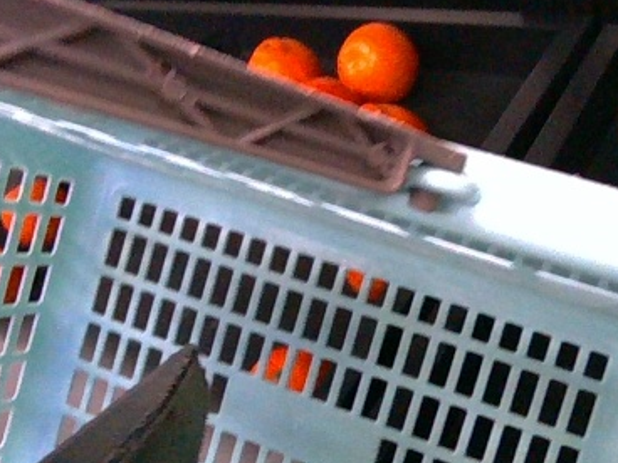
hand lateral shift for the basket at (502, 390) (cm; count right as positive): 4.7
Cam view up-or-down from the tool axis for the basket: down
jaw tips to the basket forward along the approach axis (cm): 17.3
